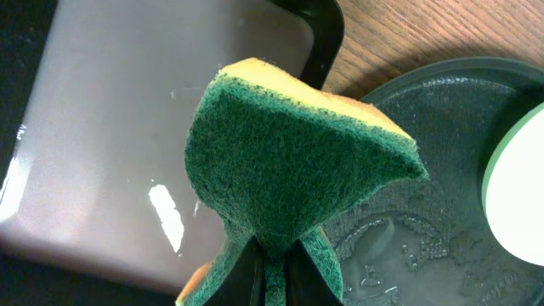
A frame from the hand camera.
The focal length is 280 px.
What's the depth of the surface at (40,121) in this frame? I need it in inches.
I'd say 7.7 in.

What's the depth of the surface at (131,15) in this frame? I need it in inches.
I'd say 7.5 in.

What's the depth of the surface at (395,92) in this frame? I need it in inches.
I'd say 9.0 in.

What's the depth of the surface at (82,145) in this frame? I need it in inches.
I'd say 8.0 in.

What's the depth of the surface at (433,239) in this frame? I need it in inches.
I'd say 10.8 in.

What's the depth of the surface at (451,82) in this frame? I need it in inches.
I'd say 9.4 in.

